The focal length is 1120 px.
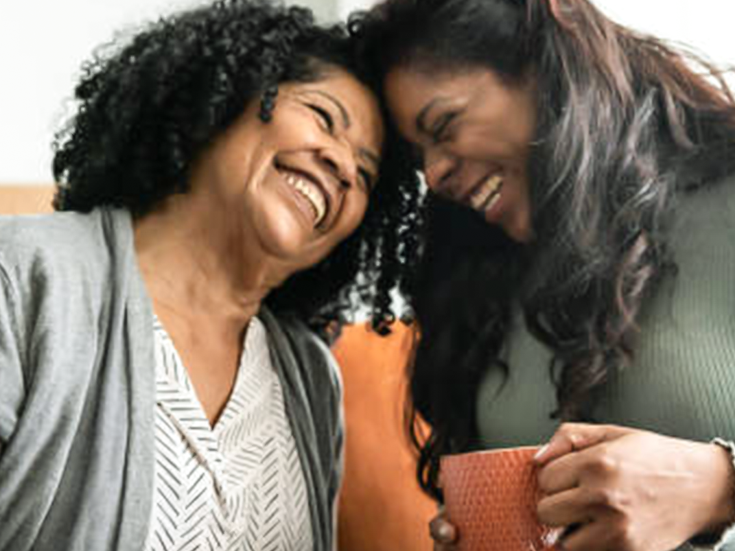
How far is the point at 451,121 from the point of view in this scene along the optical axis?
4.10 ft

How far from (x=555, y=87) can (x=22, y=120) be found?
1.81 meters

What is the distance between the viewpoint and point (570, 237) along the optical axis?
47.3 inches

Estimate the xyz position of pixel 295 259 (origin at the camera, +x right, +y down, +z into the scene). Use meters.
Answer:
(-0.09, -0.02, 1.33)

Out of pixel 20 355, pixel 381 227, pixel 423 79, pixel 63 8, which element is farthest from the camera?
pixel 63 8

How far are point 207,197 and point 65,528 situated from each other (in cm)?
43

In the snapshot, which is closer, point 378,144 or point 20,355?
point 20,355

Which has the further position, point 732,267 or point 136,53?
point 136,53

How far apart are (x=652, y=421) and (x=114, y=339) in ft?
1.81

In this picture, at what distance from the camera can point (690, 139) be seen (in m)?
1.26

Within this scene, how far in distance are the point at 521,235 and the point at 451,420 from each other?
0.24 metres

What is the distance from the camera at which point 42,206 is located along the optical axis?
243 cm

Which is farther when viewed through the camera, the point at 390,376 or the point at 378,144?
the point at 390,376

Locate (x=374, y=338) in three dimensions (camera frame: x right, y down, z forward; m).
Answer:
(0.01, 0.10, 1.77)

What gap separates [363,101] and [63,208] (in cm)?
39

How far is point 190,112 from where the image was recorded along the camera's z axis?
51.7 inches

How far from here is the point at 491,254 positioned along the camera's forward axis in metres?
1.43

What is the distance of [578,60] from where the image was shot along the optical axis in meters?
1.21

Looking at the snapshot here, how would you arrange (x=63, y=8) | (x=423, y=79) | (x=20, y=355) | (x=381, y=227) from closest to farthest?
(x=20, y=355)
(x=423, y=79)
(x=381, y=227)
(x=63, y=8)

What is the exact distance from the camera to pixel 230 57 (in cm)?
131

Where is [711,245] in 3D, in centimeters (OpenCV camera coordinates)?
(36, -3, 117)

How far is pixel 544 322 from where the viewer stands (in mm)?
1266

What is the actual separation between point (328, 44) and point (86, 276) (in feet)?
1.44
